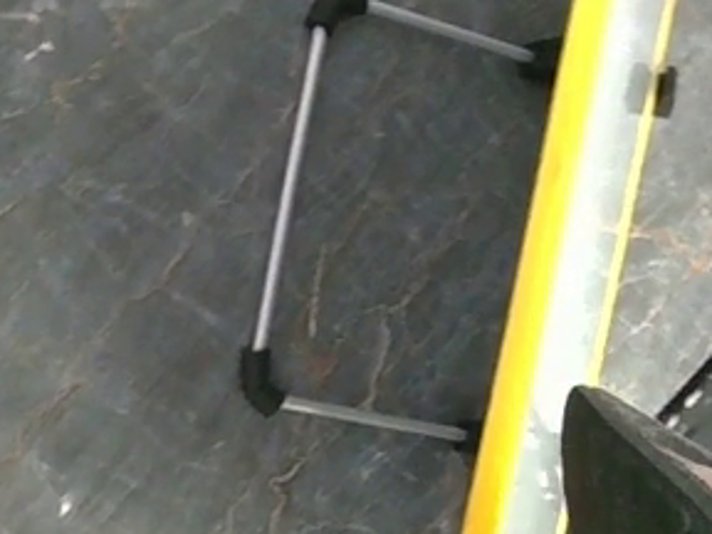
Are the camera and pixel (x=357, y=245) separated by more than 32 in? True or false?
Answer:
false
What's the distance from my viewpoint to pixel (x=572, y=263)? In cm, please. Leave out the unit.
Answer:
19.1
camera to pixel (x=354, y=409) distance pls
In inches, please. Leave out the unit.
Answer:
16.2
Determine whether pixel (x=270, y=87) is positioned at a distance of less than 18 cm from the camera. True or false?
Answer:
false
